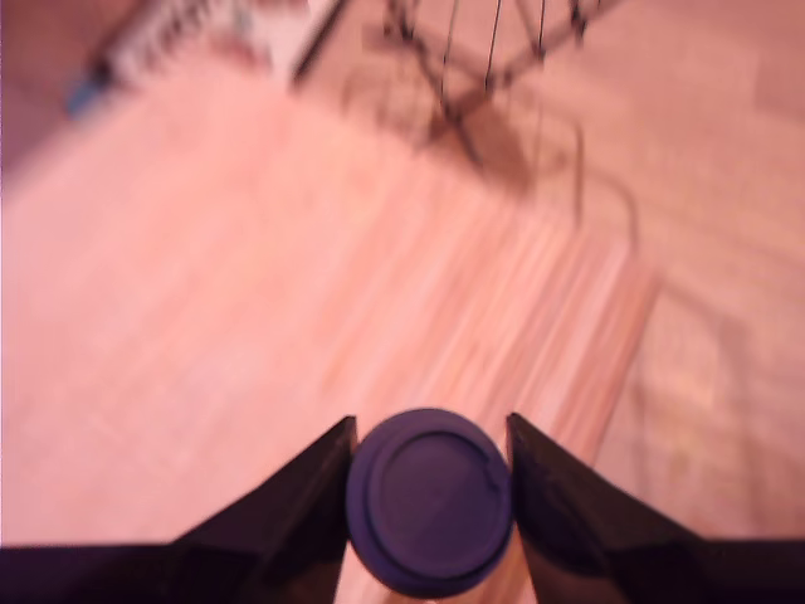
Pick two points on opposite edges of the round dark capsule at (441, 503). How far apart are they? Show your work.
Physical span ≈ 3.1 cm
Opposite edges: (346, 503), (510, 503)
Span in the image = 510 - 346 = 164 px
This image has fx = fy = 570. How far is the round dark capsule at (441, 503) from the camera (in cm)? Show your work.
Distance = focal length · physical span / span in the image = 570 · 3.1 / 164 = 10.8 cm
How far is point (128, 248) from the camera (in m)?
0.24
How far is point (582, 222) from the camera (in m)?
1.19
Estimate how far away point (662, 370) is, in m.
1.02
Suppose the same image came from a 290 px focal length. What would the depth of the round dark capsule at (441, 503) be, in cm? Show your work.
Distance = focal length · physical span / span in the image = 290 · 3.1 / 164 = 5.5 cm
